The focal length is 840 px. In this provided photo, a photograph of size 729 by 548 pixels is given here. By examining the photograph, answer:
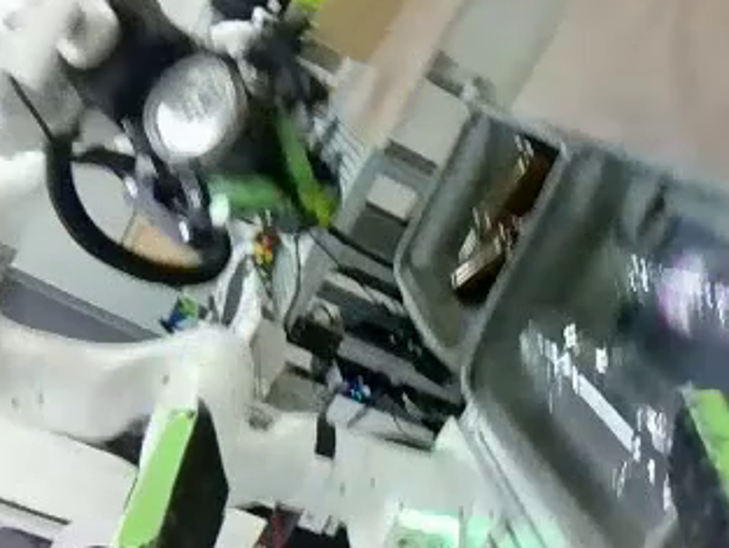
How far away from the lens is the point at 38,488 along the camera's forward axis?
3582 millimetres

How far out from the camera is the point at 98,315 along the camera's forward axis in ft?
16.929

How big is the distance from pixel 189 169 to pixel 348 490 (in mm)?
607

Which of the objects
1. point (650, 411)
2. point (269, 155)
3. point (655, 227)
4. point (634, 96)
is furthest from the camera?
point (634, 96)

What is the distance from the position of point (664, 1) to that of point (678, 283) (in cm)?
42.2

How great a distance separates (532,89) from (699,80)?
1.201 feet

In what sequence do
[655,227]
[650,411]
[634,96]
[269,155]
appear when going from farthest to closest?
[634,96] > [655,227] > [650,411] > [269,155]

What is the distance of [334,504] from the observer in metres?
0.962

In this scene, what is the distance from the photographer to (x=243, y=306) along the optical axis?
2.554 m

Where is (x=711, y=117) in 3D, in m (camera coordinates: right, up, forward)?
(0.281, 0.124, 0.640)

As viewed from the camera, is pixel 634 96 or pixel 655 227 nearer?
pixel 655 227

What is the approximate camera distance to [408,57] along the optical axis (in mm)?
2361

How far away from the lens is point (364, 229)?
2342 mm

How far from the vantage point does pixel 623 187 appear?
24.26 inches

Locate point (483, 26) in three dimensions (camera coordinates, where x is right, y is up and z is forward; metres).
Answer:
(0.321, 0.671, 2.228)

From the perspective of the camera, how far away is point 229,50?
46.4 cm

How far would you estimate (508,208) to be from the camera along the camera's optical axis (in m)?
0.839

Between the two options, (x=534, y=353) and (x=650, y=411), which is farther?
(x=534, y=353)

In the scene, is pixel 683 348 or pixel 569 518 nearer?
pixel 569 518

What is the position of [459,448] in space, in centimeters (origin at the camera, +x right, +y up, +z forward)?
(11.6, -21.8, 103.6)

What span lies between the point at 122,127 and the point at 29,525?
3.537m

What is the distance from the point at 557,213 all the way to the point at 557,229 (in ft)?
0.042

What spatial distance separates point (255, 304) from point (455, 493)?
1.577 metres
